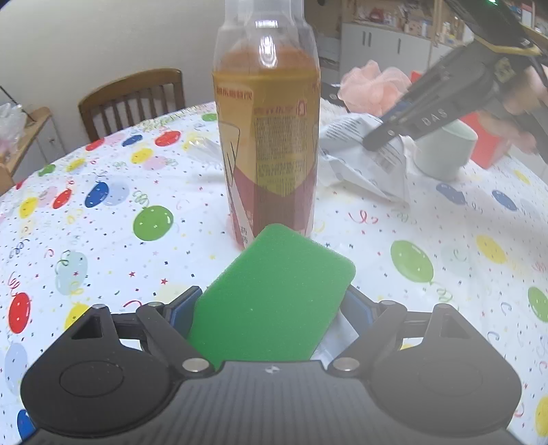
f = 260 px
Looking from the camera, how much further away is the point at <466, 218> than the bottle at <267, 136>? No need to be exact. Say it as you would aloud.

ten centimetres

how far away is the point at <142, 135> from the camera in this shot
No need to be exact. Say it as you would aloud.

thirty-eight centimetres

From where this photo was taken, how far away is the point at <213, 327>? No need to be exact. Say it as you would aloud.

twelve centimetres

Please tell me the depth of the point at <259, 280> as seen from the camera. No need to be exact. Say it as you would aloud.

fourteen centimetres

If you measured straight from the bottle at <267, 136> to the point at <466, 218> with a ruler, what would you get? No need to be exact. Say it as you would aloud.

twenty-five centimetres

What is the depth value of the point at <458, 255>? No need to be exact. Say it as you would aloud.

twenty centimetres

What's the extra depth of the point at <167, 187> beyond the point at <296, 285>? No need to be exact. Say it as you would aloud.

fourteen centimetres

